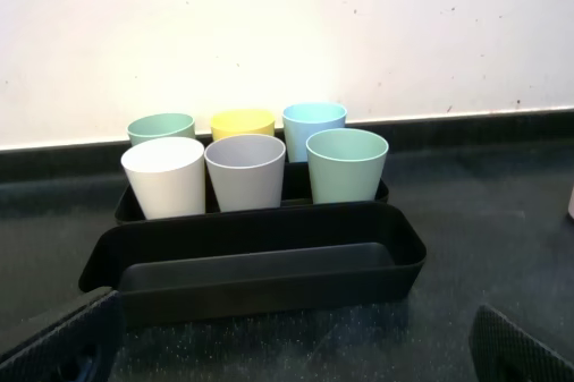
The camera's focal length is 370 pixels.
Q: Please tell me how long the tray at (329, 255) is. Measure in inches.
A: 10.2 inches.
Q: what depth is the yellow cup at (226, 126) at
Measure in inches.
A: Approximately 16.0 inches.
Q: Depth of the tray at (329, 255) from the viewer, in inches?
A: Maybe 13.3 inches.
